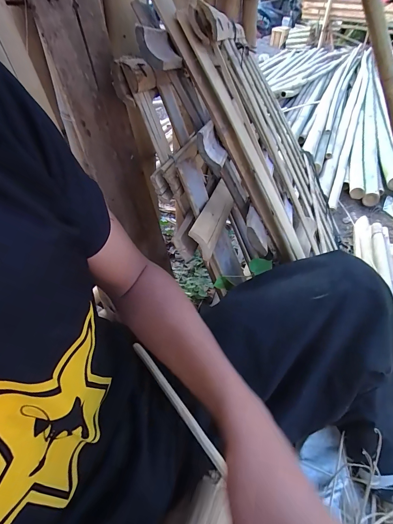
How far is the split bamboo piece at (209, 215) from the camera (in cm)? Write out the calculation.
Opposite edges: (221, 179), (206, 261)
True size ~ 12.9 cm
Size in pixels = sqrt((221 - 206)**2 + (261 - 179)**2) = 83 px
Focal length ~ 290 px
Depth = focal length * true size / size in pixels = 290 * 12.9 / 83 = 45.1 cm
